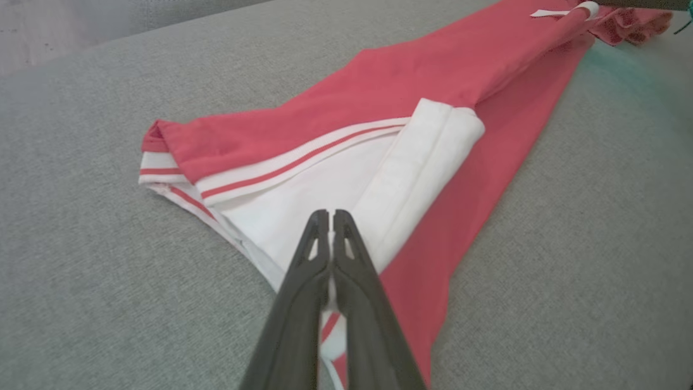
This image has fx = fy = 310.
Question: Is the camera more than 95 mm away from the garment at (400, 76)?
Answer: Yes.

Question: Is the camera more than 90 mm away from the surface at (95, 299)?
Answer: Yes.

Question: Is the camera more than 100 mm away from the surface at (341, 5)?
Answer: Yes.

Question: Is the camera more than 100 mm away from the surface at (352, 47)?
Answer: Yes.

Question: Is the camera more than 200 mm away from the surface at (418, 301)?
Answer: No.

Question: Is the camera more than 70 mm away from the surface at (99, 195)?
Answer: Yes.

